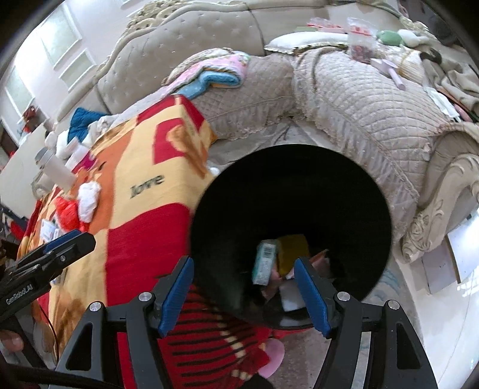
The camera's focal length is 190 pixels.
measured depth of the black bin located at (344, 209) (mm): 204
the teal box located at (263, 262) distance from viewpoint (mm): 305
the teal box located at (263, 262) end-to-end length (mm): 81
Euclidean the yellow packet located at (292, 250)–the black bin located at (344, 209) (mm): 148
